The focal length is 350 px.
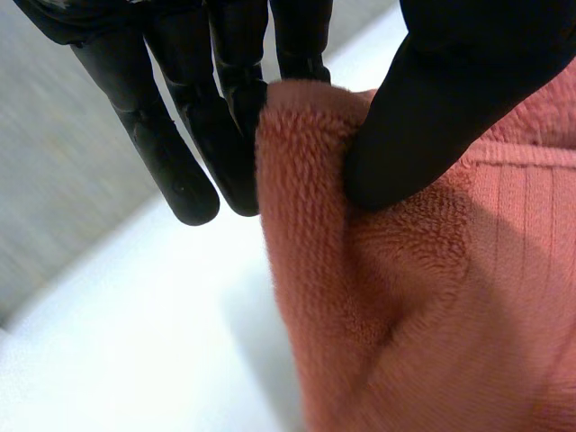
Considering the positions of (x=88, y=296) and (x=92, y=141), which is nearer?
(x=88, y=296)

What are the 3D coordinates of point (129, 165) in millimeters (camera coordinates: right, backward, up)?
(-267, -588, 90)

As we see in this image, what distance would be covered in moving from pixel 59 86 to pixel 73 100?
0.077 feet

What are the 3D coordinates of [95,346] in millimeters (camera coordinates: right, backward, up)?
(-198, -360, -131)

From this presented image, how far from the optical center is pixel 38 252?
1.848 ft

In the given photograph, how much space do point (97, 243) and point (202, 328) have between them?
0.38m

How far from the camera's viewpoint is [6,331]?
1.723 ft

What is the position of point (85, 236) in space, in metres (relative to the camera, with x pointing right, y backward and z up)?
(-0.341, -0.588, -0.029)

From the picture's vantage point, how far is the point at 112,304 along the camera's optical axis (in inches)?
15.98

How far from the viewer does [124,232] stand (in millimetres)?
566

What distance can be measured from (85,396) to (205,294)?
5.31 inches

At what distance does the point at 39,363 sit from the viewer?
395 mm

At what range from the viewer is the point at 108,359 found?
33.4 centimetres

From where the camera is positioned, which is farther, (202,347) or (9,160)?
(9,160)

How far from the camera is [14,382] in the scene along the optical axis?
0.40 meters

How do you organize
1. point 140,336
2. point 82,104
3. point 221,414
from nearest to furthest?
point 221,414, point 140,336, point 82,104

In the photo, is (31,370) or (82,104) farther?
(82,104)

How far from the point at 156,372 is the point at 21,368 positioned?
9.21 inches

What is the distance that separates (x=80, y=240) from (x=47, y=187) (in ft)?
0.33

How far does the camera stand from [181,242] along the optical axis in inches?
16.85

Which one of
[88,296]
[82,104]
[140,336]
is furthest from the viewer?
[82,104]

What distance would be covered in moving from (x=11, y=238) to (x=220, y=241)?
38.4cm

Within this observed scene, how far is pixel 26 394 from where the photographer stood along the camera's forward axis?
362 millimetres
